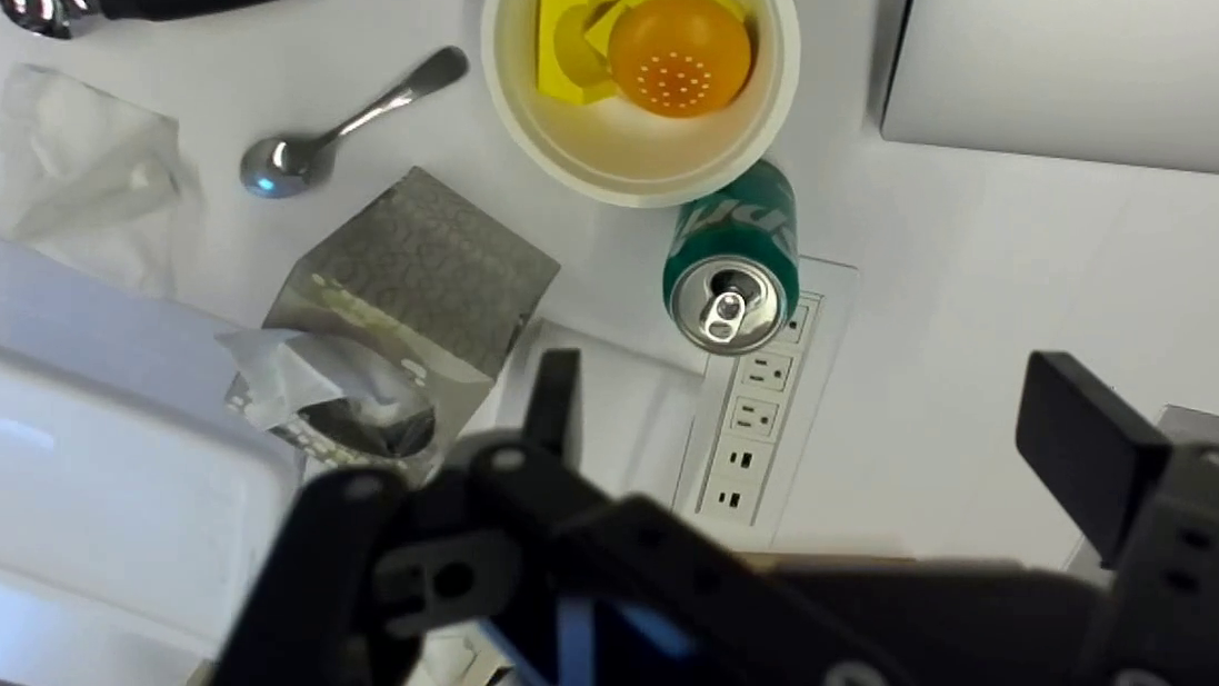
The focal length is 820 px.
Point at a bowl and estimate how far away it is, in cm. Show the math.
Position in the image: (637, 159)
Edges: (482, 46), (799, 46)
Apparent size = 799 - 482 = 317 px
Physical size ≈ 15.0 cm
Distance from the camera = focal length × physical size / apparent size = 820 × 15.0 / 317 = 38.8 cm
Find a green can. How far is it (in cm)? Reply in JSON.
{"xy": [731, 265], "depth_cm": 35.9}
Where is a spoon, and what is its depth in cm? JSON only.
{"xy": [287, 161], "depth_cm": 49.1}
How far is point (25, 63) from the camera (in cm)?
50.2
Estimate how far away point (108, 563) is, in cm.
56.2
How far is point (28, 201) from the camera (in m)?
0.544
